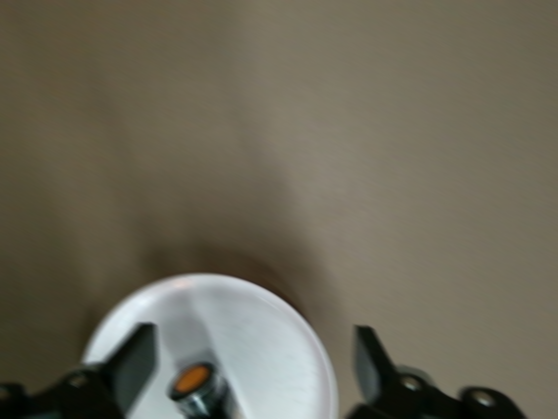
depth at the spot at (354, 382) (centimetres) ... 25.6
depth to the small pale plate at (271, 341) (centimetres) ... 25.2
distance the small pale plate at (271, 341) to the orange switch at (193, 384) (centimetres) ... 6.1
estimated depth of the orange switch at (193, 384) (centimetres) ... 22.3
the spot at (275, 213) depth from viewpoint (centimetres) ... 25.2
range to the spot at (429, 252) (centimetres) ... 25.2
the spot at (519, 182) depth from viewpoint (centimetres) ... 25.0
